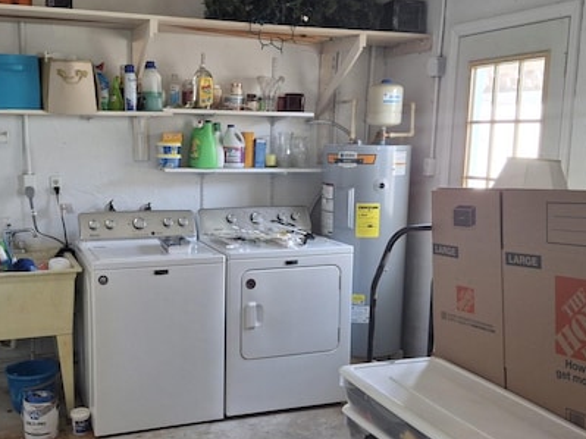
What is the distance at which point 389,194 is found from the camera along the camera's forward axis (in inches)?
152

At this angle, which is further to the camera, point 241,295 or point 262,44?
point 262,44

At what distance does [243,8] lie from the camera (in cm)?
362

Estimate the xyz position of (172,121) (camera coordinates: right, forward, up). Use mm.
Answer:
(-708, 3844, 576)

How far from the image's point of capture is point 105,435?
3.12m

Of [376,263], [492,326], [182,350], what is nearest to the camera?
[492,326]

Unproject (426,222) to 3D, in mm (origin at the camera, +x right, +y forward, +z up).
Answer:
(786, 3981, -20)

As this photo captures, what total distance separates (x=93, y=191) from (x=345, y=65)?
163 centimetres

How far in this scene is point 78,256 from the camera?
349 cm

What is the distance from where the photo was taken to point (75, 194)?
3.67m

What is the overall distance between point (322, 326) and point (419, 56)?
1.73 meters

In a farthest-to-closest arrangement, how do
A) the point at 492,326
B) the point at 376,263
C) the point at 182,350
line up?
the point at 376,263
the point at 182,350
the point at 492,326

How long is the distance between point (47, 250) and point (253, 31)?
168 centimetres

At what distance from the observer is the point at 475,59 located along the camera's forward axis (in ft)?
11.9

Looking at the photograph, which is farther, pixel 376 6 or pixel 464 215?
pixel 376 6

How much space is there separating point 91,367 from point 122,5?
199 centimetres

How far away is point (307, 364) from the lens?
11.6ft

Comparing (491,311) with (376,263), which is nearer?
(491,311)

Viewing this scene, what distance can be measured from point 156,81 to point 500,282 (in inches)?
88.4

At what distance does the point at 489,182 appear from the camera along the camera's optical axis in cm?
356

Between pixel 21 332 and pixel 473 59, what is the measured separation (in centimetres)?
275

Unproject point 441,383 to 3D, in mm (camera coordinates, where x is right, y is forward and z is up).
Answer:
(464, 2100, -518)

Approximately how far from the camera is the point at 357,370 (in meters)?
2.16
